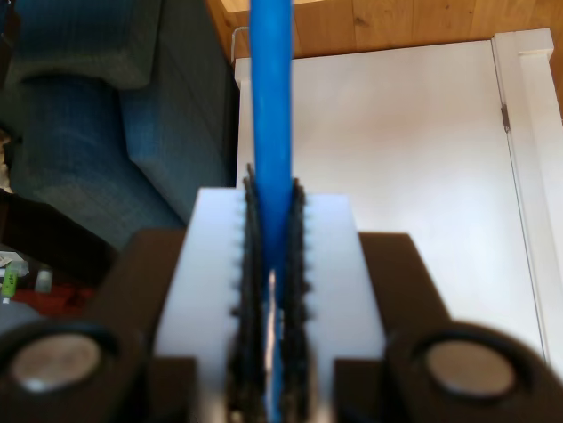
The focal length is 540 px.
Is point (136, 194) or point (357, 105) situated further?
point (357, 105)

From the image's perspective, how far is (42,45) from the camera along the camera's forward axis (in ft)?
3.377

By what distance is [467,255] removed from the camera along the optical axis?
1.657 meters

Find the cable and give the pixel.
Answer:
(270,86)

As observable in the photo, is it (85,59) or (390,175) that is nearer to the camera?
(85,59)

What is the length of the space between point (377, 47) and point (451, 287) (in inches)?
33.87

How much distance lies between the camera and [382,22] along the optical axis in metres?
1.779

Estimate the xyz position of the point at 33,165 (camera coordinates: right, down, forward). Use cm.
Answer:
(-44.2, -8.3, 97.8)

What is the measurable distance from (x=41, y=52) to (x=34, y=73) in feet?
0.161

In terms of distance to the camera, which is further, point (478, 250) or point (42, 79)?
point (478, 250)

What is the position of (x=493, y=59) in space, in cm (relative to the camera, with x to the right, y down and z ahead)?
(71.9, -51.7, 184.5)

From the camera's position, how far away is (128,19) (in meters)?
1.048

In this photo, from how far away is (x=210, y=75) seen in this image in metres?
1.615

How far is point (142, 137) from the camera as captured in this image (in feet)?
3.700

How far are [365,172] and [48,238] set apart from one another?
67.20 inches

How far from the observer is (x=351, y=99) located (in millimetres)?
1880

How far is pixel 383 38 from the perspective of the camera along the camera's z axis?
185.1cm

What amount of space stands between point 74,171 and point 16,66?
25.1cm
